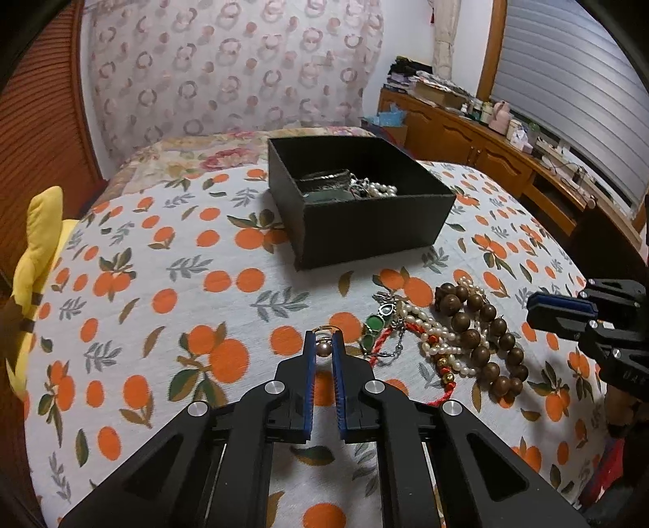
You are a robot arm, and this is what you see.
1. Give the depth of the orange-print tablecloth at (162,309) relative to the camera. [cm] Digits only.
14.5
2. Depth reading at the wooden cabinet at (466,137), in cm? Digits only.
119.4
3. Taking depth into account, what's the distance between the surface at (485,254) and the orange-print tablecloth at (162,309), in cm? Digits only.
29.2
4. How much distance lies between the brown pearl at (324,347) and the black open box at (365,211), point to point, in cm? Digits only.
8.7
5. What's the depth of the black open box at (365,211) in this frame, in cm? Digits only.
15.3
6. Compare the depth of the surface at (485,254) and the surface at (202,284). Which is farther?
surface at (485,254)
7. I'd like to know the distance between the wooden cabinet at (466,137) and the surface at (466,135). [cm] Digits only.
2.0
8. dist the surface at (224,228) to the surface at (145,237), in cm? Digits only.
8.2
